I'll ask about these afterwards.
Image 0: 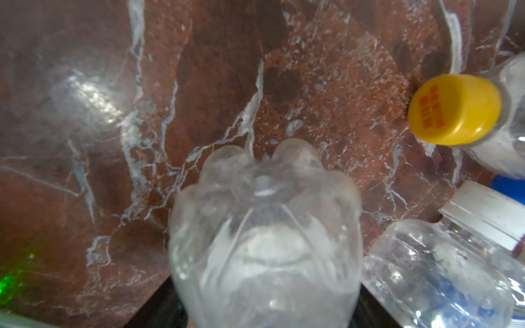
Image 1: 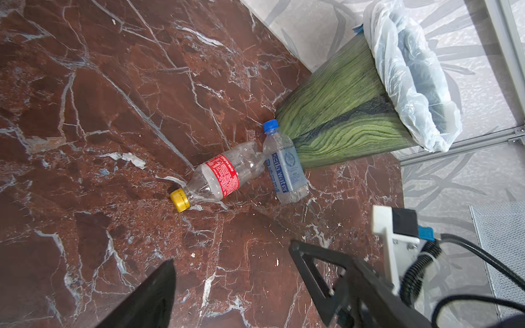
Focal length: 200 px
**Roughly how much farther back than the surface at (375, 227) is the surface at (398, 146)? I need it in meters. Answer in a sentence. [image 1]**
My estimate is 0.097 metres.

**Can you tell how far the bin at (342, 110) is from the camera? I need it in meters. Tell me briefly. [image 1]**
Around 0.341 metres.

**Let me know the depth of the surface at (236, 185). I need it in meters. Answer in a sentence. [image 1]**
That's 0.325 metres.

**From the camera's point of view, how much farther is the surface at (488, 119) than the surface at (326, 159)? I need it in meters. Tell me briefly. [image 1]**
Close to 0.255 metres.

